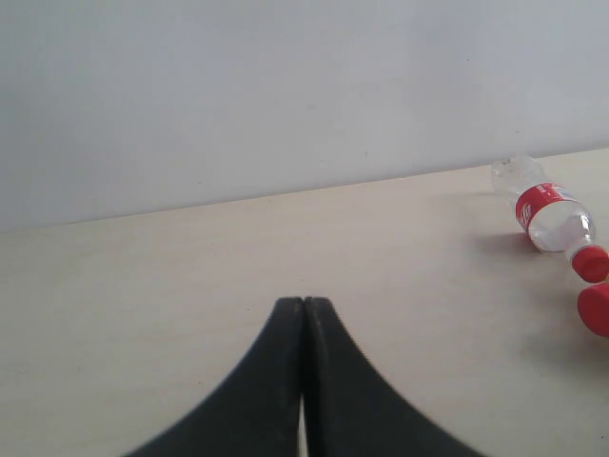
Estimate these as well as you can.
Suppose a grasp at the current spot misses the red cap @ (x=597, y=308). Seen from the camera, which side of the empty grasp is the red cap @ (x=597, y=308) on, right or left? right
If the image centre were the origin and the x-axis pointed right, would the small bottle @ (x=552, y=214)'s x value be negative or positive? positive
